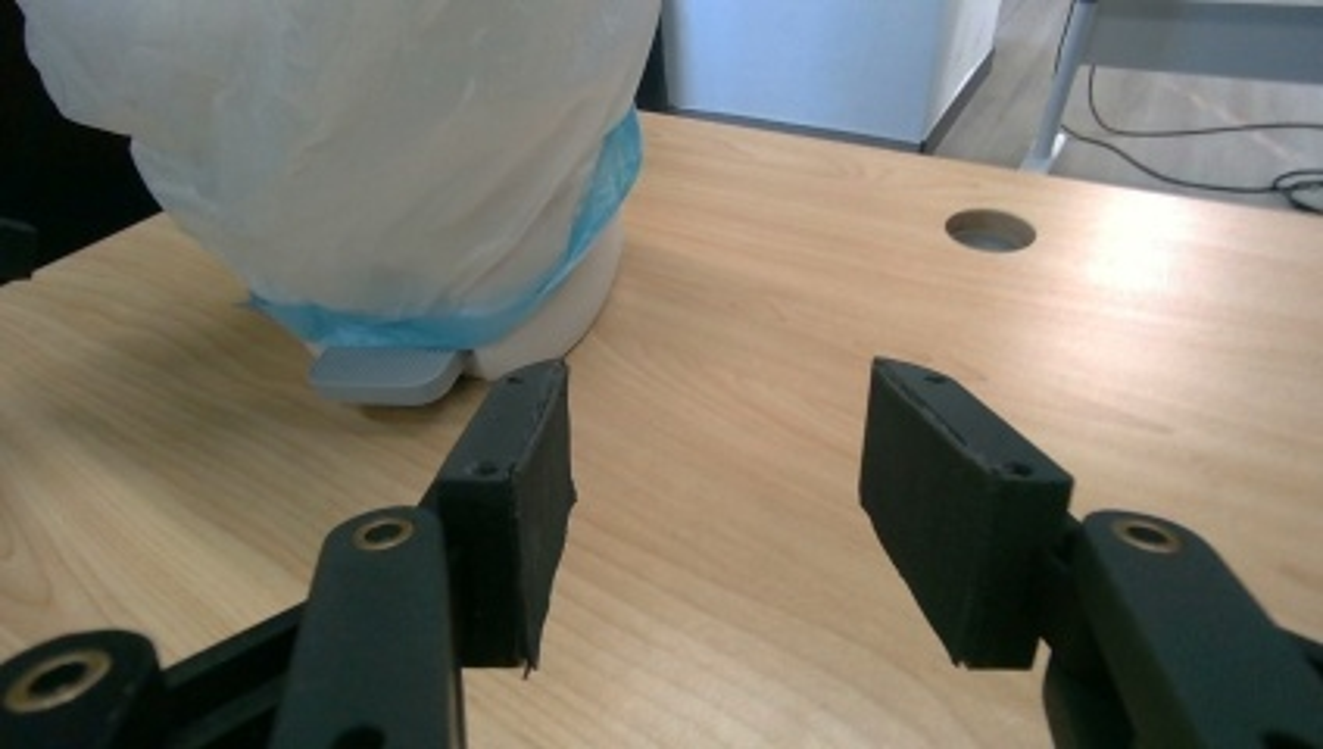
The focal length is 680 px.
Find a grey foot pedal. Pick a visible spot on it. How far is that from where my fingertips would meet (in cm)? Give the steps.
Where the fingertips would meet: pixel (713, 413), depth ≈ 11.2 cm
Grey foot pedal: pixel (357, 376), depth ≈ 29.6 cm
Ahead = object depth − fingertip depth = 29.6 − 11.2 = 18.4 cm
Right of the fingertips ≈ -14.1 cm
Down from the fingertips ≈ -0.5 cm
Total distance = √(ahead² + right² + down²) = √(18.4² + (-14.1)² + (-0.5)²) = 23.2 cm
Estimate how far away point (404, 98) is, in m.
0.212
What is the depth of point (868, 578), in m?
0.239
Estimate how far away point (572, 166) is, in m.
0.276
